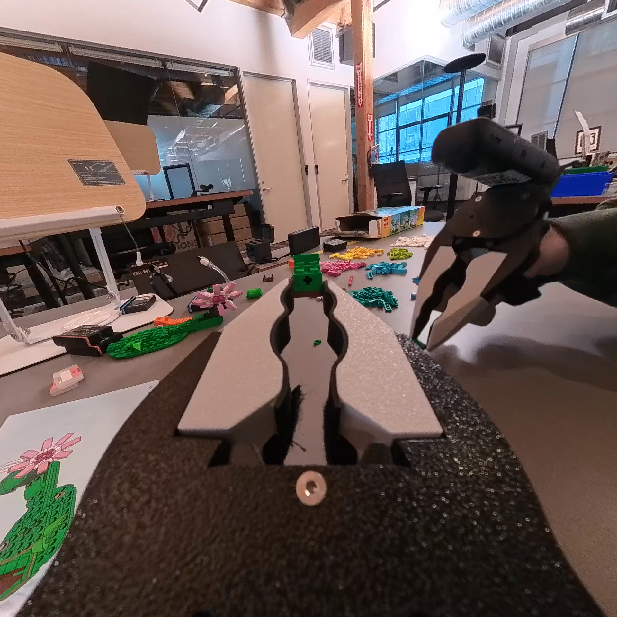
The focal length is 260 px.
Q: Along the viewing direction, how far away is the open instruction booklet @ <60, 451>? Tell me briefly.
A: The depth is 0.7 feet.
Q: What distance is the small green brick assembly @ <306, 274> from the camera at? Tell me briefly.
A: Somewhere near 0.5 feet.
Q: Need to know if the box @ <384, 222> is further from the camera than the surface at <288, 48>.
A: Nope
